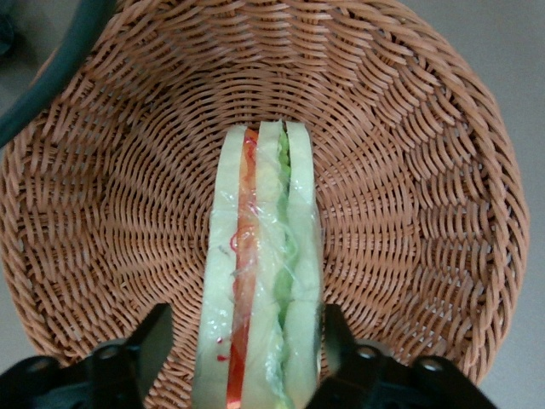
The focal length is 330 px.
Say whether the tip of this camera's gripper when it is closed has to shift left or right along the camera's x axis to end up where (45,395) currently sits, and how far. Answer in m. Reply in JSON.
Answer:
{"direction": "left", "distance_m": 0.055}

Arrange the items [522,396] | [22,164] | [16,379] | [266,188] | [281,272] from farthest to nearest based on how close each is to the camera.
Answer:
[522,396] > [22,164] > [266,188] > [281,272] > [16,379]

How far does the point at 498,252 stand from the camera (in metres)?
0.164

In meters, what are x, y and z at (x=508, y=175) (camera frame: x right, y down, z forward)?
(0.114, -0.016, 0.159)

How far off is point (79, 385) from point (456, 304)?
181 millimetres

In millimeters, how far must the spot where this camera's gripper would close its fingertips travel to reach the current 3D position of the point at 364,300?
89

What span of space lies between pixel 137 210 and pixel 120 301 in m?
0.067

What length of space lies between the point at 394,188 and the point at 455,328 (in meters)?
0.086

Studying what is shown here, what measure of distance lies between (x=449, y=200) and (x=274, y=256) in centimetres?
11.2

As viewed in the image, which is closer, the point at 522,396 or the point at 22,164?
the point at 22,164

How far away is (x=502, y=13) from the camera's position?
0.658ft

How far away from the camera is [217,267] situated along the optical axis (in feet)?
0.446

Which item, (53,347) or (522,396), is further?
(522,396)

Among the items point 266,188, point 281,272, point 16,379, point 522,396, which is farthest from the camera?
point 522,396

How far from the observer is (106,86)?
19.7 cm

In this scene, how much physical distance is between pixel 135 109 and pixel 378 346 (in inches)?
8.65

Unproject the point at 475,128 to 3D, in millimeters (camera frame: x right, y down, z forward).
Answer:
(97, -39, 158)

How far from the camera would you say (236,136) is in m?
0.186

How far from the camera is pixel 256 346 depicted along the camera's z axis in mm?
119

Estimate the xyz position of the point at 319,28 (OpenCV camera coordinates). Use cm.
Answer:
(2.4, -9.7, 17.6)

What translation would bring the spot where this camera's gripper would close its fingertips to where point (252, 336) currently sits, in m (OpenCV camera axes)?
(0.004, -0.006, -0.043)

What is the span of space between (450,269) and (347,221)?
0.065 meters

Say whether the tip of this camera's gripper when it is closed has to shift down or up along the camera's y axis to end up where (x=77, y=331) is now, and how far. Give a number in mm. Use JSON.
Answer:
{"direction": "down", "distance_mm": 27}

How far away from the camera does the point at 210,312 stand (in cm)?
12.6

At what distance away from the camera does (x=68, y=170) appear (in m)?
0.211

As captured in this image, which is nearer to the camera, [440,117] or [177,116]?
[440,117]

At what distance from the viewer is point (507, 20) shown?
0.201 metres
